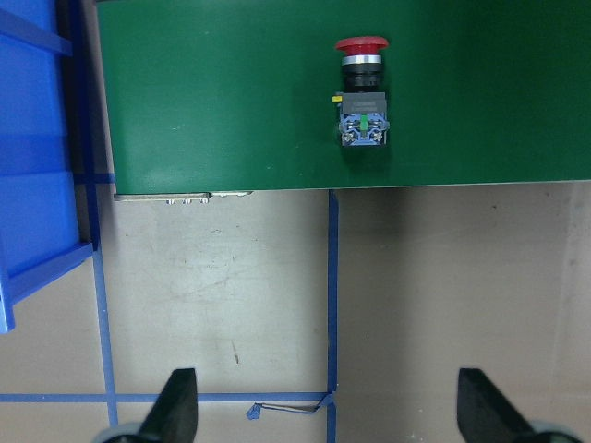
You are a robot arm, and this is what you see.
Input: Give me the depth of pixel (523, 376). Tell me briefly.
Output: 18.2 inches or so.
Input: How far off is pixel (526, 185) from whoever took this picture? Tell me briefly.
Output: Maybe 16.7 inches.
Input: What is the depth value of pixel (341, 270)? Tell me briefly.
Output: 17.3 inches, roughly.
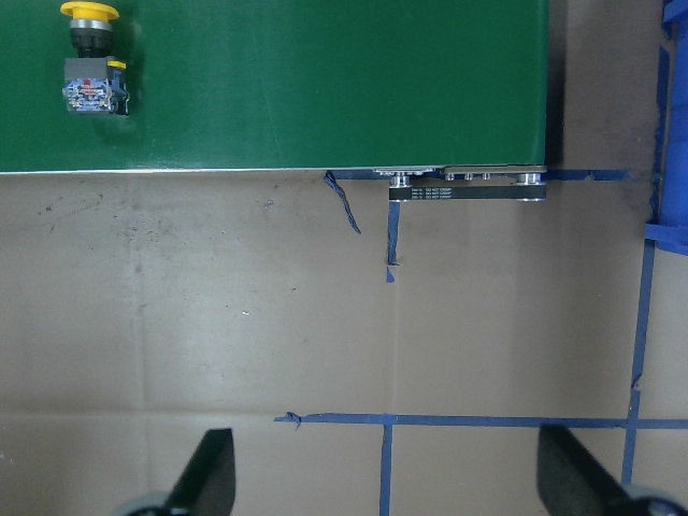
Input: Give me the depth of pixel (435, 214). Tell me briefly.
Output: 18.4 inches or so.
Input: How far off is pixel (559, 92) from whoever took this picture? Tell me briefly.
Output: Maybe 17.6 inches.
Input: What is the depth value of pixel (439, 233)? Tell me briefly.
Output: 18.5 inches, roughly.
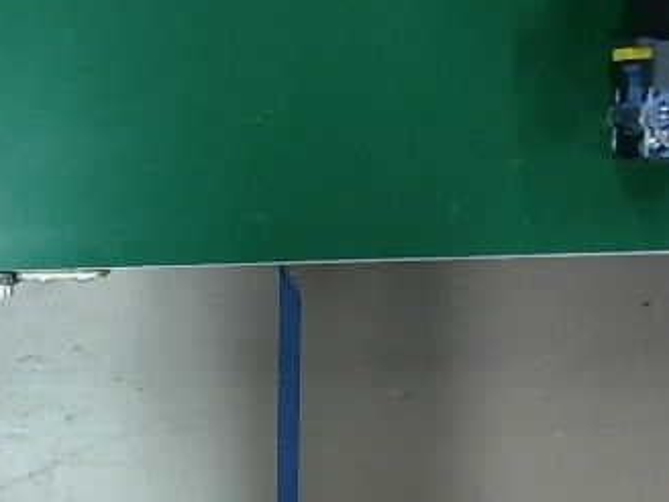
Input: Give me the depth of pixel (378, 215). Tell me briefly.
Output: 14.0 inches or so.
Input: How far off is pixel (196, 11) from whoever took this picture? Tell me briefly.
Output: Maybe 13.4 inches.
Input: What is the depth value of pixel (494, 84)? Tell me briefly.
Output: 14.1 inches, roughly.
